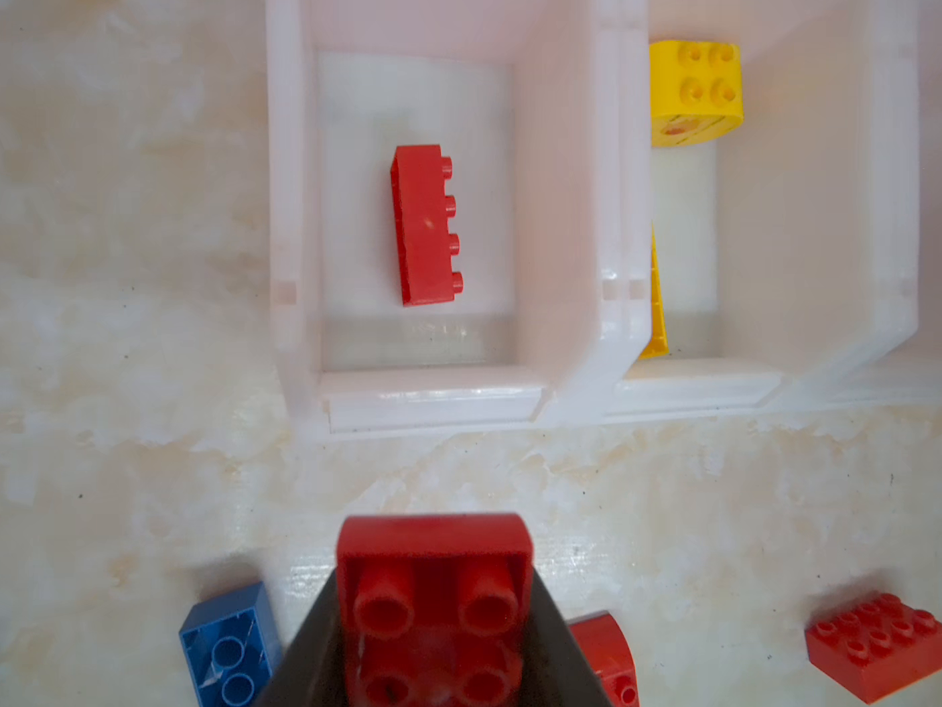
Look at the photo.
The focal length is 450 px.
> Say the depth of the red lego located at column 880, row 645. No need to be exact.
25 cm.
> Length of the red lego located at column 880, row 645? No need to be exact.
7 cm.
